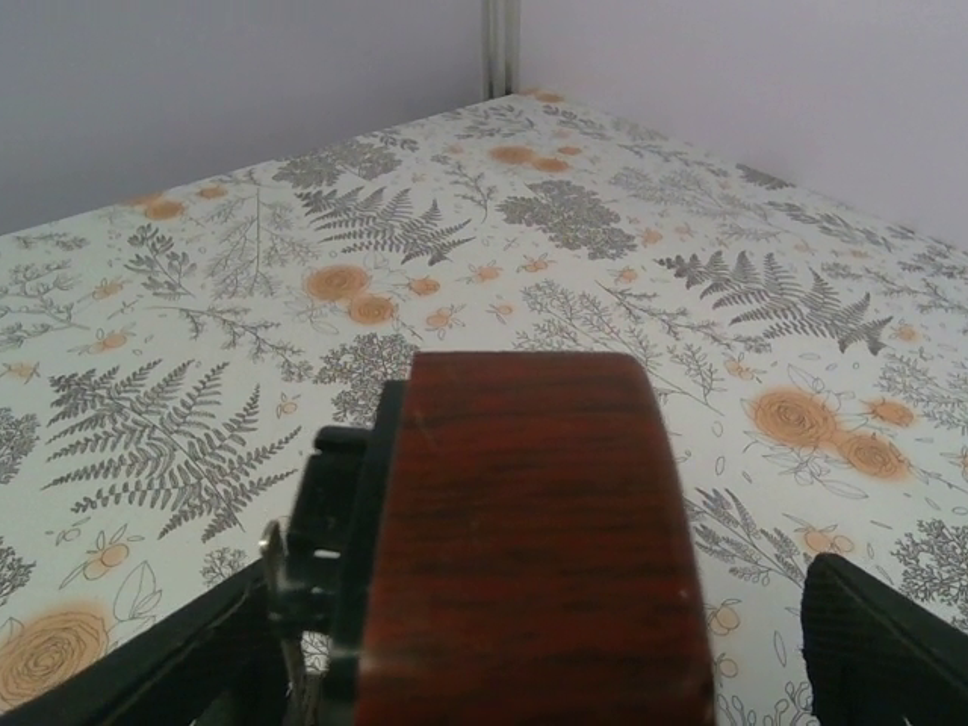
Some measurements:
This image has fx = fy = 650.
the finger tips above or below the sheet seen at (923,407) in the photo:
below
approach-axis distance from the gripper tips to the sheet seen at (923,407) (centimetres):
24.4
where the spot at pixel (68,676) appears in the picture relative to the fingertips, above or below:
below
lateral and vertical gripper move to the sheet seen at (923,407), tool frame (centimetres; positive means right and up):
[20.1, -9.9]
